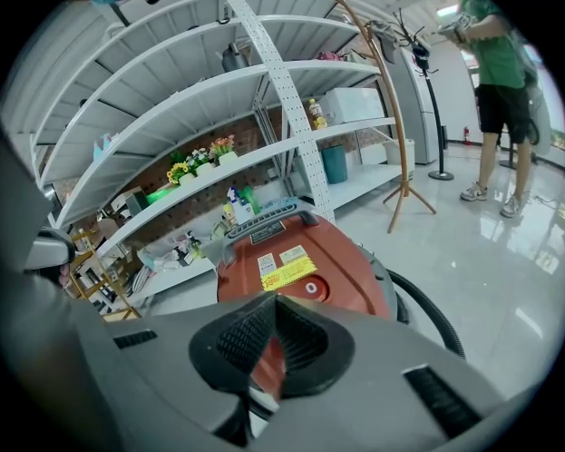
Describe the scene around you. You are in a bright room with a shiny pale floor and tall white metal shelves holding potted flowers, bottles and other items. A reddish machine with a dark hose sits just beyond your gripper. Someone is standing off to the right, near a couple of coat-rack-like stands.
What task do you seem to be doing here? You seem to be reaching toward the reddish machine with the hose, perhaps to handle or operate it.
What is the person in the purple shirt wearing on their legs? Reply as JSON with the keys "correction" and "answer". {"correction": "The person's shirt is green, not purple.", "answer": "dark shorts"}
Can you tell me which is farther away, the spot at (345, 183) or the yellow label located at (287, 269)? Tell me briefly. It would be the spot at (345, 183).
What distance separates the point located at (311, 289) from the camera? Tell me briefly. It's roughly 12.5 cm from the lens.
